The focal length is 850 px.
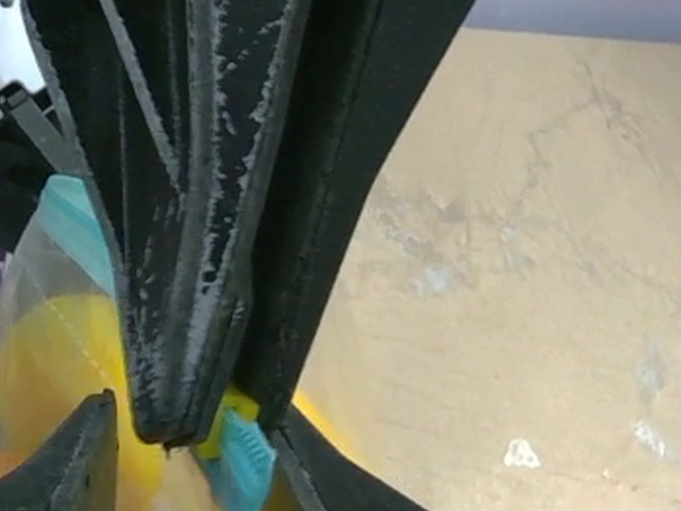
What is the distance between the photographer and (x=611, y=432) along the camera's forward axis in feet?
1.501

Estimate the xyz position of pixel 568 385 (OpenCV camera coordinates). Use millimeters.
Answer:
(116, 68, 470)

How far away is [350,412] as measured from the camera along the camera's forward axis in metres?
0.433

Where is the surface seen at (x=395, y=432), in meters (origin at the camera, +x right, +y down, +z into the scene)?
(0.025, 0.088, 0.433)

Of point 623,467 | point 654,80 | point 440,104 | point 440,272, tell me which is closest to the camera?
point 623,467

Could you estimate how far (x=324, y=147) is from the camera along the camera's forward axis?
0.353 feet

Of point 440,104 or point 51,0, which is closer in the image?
point 51,0

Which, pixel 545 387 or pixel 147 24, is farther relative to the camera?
pixel 545 387

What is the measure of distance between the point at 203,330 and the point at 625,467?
0.383 metres

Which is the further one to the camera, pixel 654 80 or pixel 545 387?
pixel 654 80

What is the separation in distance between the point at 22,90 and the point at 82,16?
204 millimetres

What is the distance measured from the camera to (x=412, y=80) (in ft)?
0.358

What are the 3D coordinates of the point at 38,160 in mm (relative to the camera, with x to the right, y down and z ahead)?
(-119, -37, 319)

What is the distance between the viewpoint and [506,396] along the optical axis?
458mm

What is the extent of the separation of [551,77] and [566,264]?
0.556 feet

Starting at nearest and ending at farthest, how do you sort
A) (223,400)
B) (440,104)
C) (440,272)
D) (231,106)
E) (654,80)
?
(231,106), (223,400), (440,272), (440,104), (654,80)

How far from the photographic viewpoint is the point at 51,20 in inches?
5.10

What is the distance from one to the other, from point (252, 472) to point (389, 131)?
0.164 feet

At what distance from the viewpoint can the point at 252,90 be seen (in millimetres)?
98

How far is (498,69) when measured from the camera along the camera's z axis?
62.3 cm

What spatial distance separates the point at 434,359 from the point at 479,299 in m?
0.050

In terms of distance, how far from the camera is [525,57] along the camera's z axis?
63.7 centimetres

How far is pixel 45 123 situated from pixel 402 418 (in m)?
0.232
